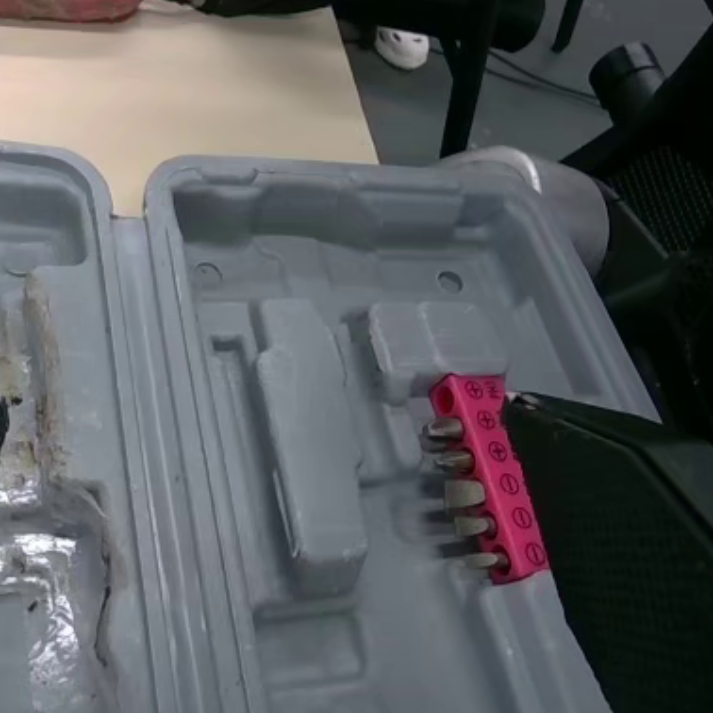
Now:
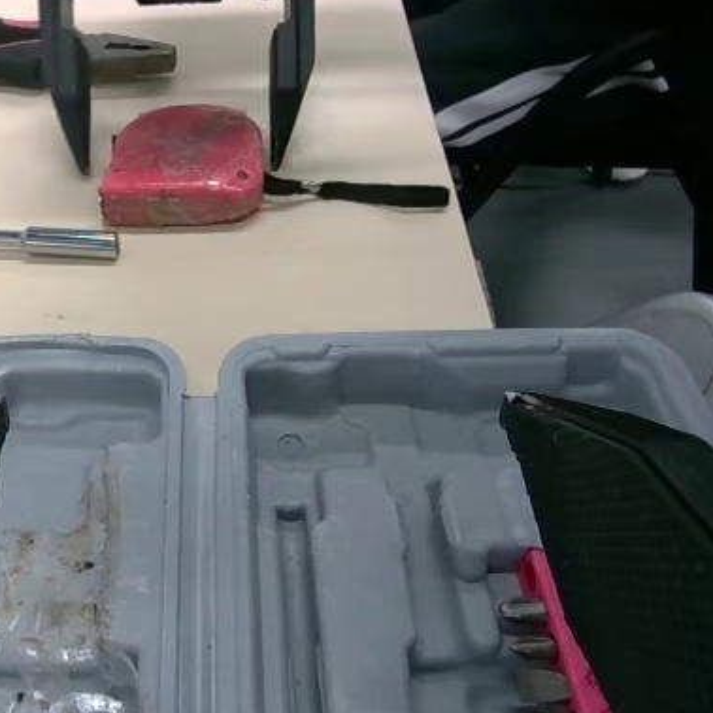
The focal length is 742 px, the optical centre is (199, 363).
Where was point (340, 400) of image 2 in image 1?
[261, 230]
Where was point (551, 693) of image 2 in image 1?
[470, 498]
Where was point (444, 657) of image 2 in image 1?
[373, 474]
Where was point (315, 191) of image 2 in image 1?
[194, 2]
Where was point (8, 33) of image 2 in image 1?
out of view
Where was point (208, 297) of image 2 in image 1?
[98, 109]
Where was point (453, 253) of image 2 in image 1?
[341, 89]
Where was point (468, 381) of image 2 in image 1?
[380, 218]
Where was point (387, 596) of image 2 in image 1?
[333, 421]
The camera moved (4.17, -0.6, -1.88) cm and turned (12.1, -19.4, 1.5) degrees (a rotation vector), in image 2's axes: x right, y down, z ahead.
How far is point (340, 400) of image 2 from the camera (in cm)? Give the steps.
Match in image 1: (261, 230)
Lens distortion: small
Without the rotation = (261, 230) rotated by (-12.1, 19.4, -1.5) degrees = (528, 380)
Shift in x = 528 − 340 = 188 px
Pixels from centre = 528 − 199 = 329 px
Depth = (focal length × move right − pixels from centre × move ahead) / shift = (742 × 4.17 − 329 × (-1.88)) / 188 = (3094.14 − (-618.52)) / 188 = 3712.66 / 188 = 19.7 cm
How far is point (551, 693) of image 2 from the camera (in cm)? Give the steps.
Match in image 1: (470, 498)
Lens distortion: small
Without the rotation = (470, 498) rotated by (-12.1, 19.4, -1.5) degrees = (855, 710)
Shift in x = 855 − 551 = 304 px
Pixels from centre = 855 − 199 = 656 px
Depth = (focal length × move right − pixels from centre × move ahead) / shift = (742 × 4.17 − 656 × (-1.88)) / 304 = (3094.14 − (-1233.28)) / 304 = 4327.42 / 304 = 14.2 cm
